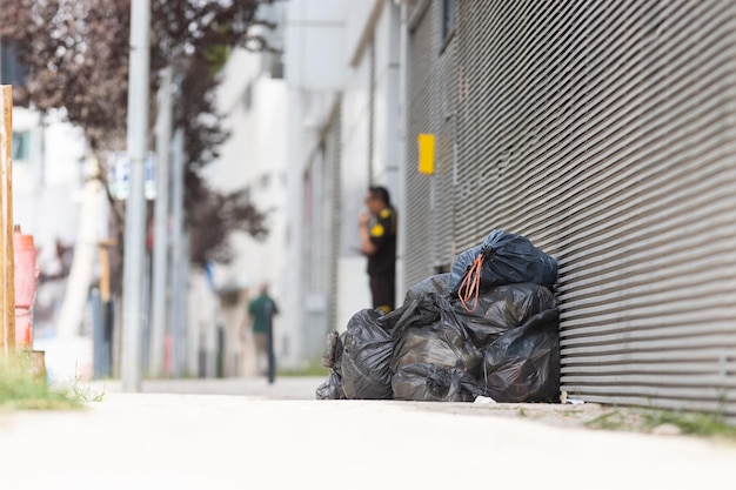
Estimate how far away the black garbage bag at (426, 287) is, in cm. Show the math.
Edge pixels: (403, 305), (448, 272)
Actual size: about 35.6 cm
Size in pixels = sqrt((448 - 403)^2 + (305 - 272)^2) = 56 px
Focal length: about 3170 px
Depth = focal length * actual size / size in pixels = 3170 * 35.6 / 56 = 2015.2 cm
